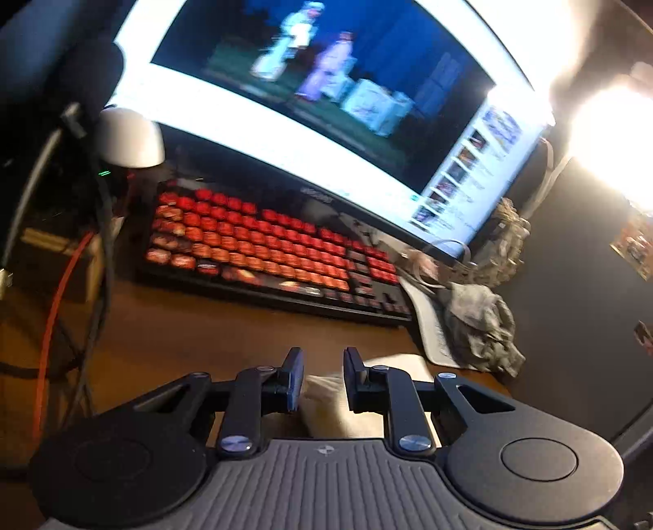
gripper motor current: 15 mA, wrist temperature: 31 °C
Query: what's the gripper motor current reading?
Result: 15 mA
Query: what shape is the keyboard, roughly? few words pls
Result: a long rectangle
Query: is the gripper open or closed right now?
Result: open
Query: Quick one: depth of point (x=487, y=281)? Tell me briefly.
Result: Estimated at 54.7cm.
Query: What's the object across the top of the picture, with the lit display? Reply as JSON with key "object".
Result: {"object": "monitor"}
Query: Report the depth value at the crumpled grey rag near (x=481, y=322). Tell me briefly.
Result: 43.7cm from the camera.
